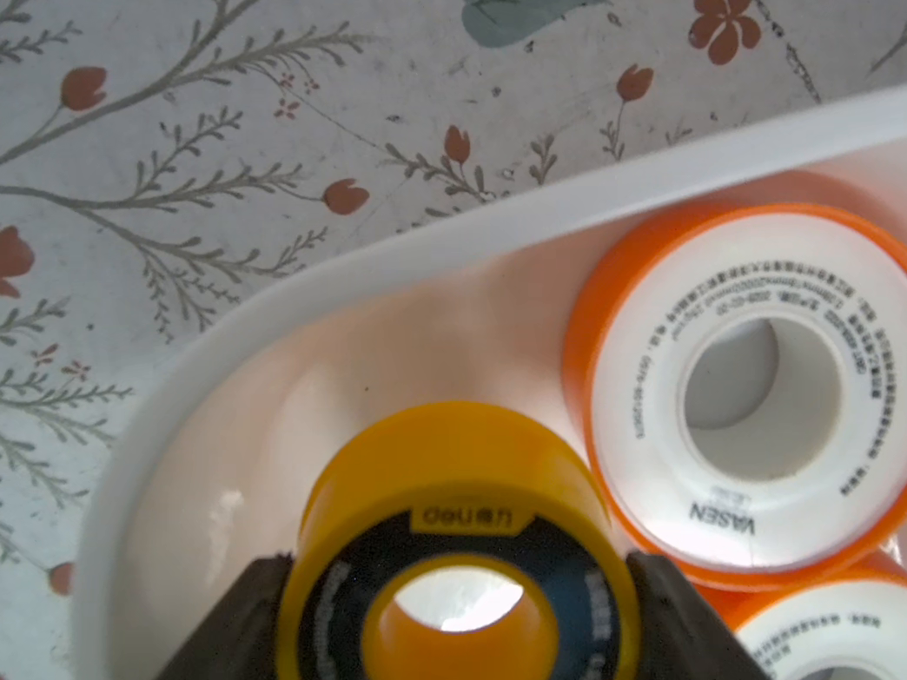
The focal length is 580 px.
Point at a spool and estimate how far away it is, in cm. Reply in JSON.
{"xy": [453, 524], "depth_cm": 7.7}
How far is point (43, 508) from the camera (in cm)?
13.7
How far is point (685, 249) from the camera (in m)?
0.108
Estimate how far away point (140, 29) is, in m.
0.125
